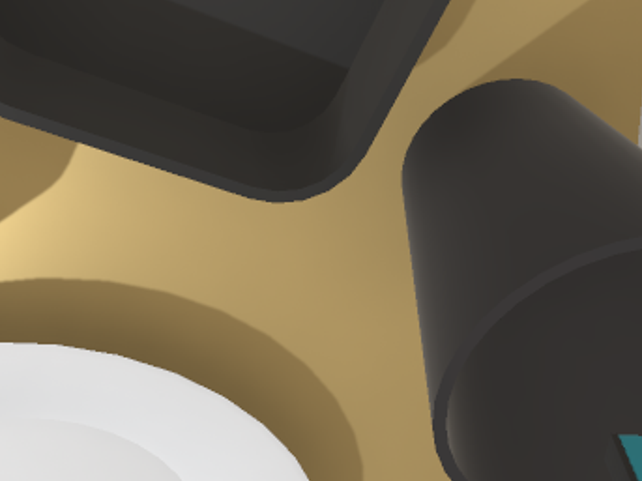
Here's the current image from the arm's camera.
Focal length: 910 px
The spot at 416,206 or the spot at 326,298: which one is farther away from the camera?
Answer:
The spot at 326,298.
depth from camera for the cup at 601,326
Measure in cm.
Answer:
26.0 centimeters.
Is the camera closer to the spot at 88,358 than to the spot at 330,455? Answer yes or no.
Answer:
Yes.
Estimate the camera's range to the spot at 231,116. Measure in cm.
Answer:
25.4 centimeters.
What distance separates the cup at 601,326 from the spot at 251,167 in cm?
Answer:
10.8 centimeters.
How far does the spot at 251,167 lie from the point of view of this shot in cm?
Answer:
23.9 centimeters.
